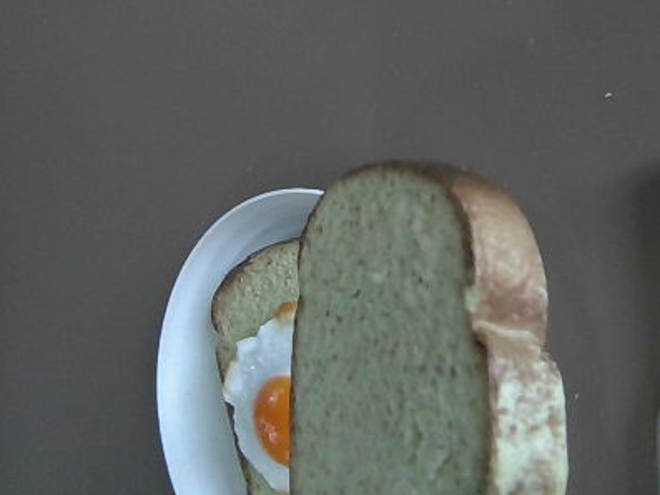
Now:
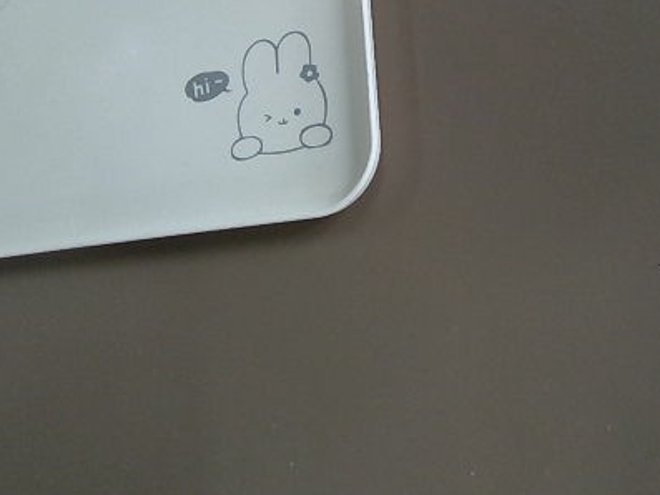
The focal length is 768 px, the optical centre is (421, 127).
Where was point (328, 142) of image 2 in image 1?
out of view
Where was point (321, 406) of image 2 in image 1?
out of view
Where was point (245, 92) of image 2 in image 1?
out of view
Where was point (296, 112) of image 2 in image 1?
out of view
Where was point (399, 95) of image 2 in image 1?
out of view
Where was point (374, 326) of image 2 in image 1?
out of view
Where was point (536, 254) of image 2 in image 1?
out of view
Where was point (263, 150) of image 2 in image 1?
out of view
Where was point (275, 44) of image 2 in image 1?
out of view
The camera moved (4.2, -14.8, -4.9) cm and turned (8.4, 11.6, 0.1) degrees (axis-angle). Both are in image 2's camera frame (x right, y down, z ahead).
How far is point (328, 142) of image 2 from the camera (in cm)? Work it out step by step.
Same point in image 1: out of view, so can't triangulate
Depth ≈ 38.2 cm
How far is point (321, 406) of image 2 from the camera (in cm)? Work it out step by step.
Same point in image 1: out of view, so can't triangulate
Depth ≈ 36.3 cm
